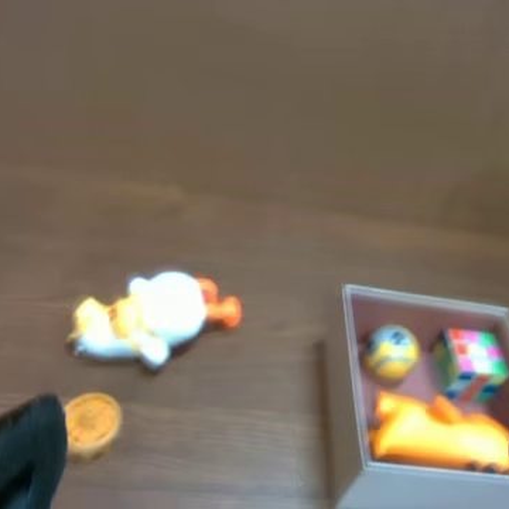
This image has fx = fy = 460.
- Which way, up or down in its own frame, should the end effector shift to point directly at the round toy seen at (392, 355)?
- Down.
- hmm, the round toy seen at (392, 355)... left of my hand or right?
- Right.
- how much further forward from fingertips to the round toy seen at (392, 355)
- 12.6 in forward.
